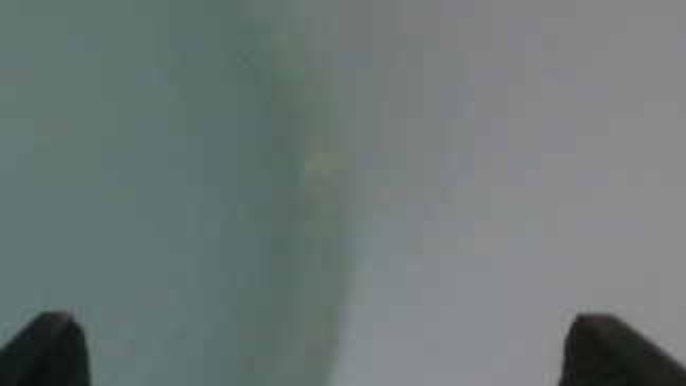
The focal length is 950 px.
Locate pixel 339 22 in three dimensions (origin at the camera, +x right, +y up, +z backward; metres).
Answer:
(-0.001, 0.034, -0.188)

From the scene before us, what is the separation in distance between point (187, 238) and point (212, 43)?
0.137 ft

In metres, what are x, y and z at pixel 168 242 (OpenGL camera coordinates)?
(-0.037, -0.011, -0.202)

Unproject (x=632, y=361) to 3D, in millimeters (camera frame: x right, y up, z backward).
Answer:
(30, -17, -105)

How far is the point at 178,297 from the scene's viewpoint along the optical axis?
20.4 cm

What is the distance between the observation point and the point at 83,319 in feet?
0.686

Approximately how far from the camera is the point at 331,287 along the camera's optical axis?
0.658 ft

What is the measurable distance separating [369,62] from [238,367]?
71 mm

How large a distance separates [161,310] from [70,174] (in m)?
0.035

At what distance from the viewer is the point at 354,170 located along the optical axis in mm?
195

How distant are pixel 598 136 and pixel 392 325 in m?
0.056

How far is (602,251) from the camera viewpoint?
0.627 feet

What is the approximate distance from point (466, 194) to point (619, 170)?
0.094 ft

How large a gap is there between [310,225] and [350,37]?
0.040 meters

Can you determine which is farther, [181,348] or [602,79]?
[181,348]

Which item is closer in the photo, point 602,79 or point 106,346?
point 602,79

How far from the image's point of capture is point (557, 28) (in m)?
0.183

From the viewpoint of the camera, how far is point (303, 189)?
0.197 meters

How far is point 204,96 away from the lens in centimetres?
19.4

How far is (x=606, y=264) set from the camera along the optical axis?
192mm
